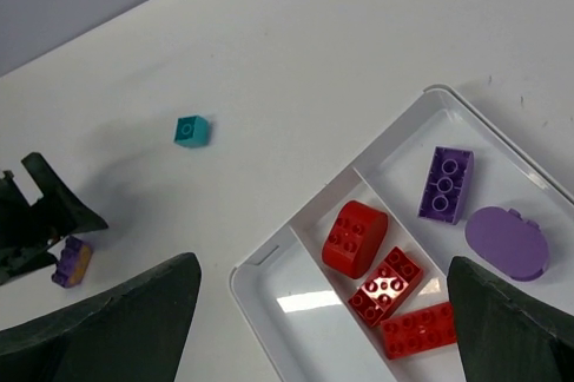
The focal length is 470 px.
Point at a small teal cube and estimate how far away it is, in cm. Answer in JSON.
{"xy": [193, 129], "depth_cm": 53.0}
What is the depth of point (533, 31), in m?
0.41
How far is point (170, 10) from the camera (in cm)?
64.4
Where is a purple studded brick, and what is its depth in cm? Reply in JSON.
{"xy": [444, 193], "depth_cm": 38.1}
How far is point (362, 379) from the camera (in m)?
0.39
